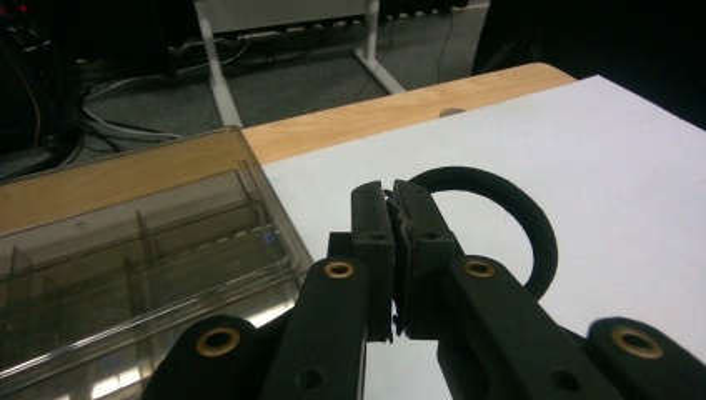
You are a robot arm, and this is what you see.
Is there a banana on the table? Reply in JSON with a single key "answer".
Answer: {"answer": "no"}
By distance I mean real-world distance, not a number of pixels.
Report the point-to-point distance between the point at <415, 292> and the point at <470, 274>.
Answer: It's about 1.4 cm.
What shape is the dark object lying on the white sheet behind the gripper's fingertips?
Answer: A round ring
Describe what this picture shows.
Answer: A black two-fingered gripper reaches over a wooden table with a white sheet, a black ring and a clear plastic box divided into compartments.
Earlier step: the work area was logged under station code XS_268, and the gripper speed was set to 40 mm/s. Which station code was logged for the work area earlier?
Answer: XS_268
Under 20 cm from the camera, the box near <125, 250>?
Answer: No
Could you tell me how far apart the point at <132, 192> and the box near <125, 250> really are?
Answer: It's about 4.5 cm.
